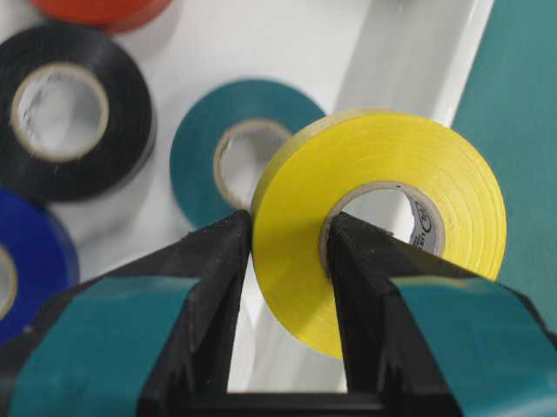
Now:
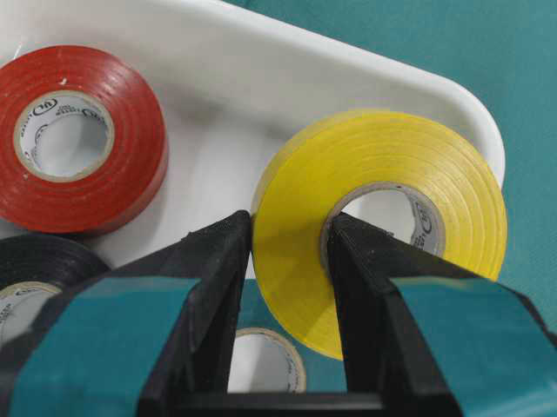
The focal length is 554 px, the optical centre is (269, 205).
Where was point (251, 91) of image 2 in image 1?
out of view
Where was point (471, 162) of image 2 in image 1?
moved
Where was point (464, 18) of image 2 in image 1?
out of view
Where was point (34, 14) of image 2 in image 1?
out of view
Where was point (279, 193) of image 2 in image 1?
moved
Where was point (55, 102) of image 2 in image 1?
out of view
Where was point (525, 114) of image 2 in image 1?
out of view
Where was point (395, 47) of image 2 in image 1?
out of view
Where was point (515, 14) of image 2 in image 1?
out of view
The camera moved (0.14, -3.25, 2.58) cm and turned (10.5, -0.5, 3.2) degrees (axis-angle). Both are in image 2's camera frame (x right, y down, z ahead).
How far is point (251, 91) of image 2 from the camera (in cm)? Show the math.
In image 1: out of view, so can't triangulate
Depth by eye ≈ 22.5 cm
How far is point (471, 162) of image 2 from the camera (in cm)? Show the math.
In image 1: it moved, so can't triangulate
Depth by eye ≈ 13.8 cm
